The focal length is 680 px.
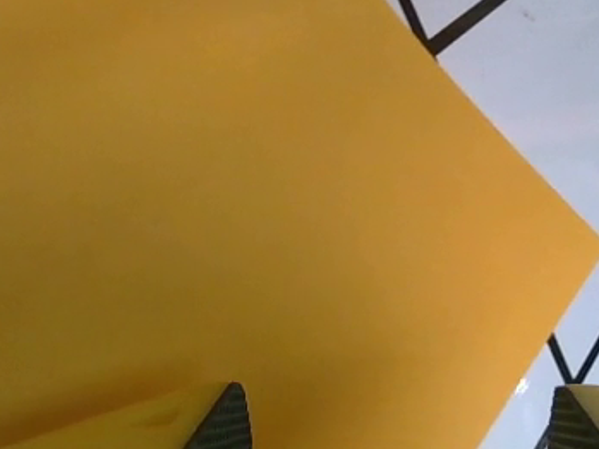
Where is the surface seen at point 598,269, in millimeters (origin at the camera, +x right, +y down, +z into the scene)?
(85, 13, 186)

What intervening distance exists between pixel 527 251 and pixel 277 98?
0.08 m

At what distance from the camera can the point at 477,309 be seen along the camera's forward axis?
0.501 ft

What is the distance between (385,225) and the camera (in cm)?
13.5

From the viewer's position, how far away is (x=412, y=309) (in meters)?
0.14

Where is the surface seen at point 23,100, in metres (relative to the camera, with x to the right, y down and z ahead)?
(-0.036, -0.017, 0.094)

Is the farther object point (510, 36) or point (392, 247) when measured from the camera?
point (510, 36)

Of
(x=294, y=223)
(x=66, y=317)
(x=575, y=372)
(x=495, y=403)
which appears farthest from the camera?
(x=575, y=372)

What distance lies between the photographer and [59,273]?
0.319 ft

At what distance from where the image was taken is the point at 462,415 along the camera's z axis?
0.15 metres

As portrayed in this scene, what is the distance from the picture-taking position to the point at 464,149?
150mm

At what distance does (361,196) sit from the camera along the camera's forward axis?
0.429ft

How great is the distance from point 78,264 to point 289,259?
0.04 metres

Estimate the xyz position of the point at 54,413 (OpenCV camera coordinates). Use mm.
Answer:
(-32, 25, 97)

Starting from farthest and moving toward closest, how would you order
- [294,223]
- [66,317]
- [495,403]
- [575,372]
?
[575,372] → [495,403] → [294,223] → [66,317]

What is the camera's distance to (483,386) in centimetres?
15.4

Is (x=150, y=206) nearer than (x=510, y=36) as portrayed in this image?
Yes

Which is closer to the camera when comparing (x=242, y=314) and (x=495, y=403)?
(x=242, y=314)

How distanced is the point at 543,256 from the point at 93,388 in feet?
0.37

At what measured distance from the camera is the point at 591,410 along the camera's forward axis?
78 mm

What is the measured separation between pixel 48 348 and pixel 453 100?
9.5 cm

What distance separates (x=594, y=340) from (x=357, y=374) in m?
0.09
